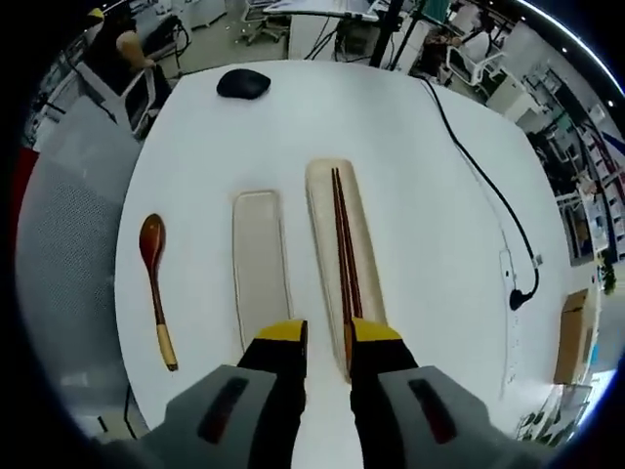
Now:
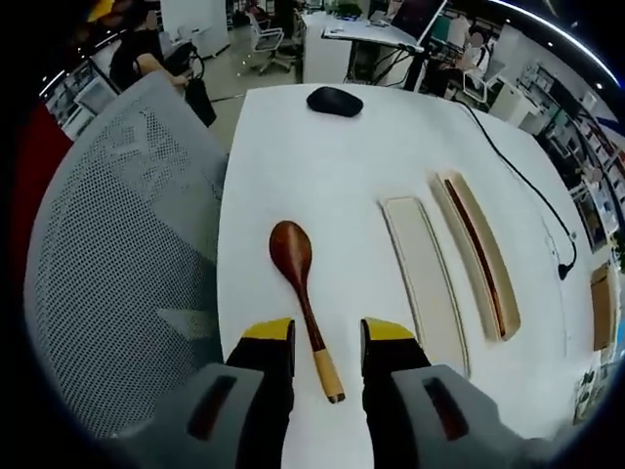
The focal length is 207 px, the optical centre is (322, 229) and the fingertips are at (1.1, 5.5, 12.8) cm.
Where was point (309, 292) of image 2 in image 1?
[158, 277]
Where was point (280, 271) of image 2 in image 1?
[143, 258]
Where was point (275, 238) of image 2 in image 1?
[144, 230]
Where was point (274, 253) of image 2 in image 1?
[141, 243]
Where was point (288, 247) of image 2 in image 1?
[151, 239]
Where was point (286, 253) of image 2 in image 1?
[149, 244]
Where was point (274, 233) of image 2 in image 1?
[145, 224]
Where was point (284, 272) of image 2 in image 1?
[145, 259]
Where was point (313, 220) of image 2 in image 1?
[174, 214]
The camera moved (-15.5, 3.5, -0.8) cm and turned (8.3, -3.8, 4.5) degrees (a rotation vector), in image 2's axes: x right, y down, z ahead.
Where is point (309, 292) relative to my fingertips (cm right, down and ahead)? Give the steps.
In image 1: (158, 277)
Lens distortion: too large to triangulate
Estimated depth ≈ 18.5 cm
Right of the camera ≈ -1.1 cm
Down from the camera ≈ 5.9 cm
From the fingertips = (right, down, depth) - fingertips = (-1.1, 5.9, 18.5) - (1.1, 5.5, 12.8) = (-2.2, 0.4, 5.7) cm
Between the fingers? no
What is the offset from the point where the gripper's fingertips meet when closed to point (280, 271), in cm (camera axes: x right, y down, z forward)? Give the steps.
In image 1: (143, 258)
Lens distortion: too large to triangulate
Estimated depth ≈ 18.6 cm
Right of the camera = (x - centre x) * depth / focal length = (280 - 322) * 18.6 / 207 = -3.8 cm
Down from the camera = (y - centre y) * depth / focal length = (271 - 229) * 18.6 / 207 = 3.8 cm
From the fingertips = (right, down, depth) - fingertips = (-3.8, 3.8, 18.6) - (1.1, 5.5, 12.8) = (-4.9, -1.7, 5.8) cm
Between the fingers? no
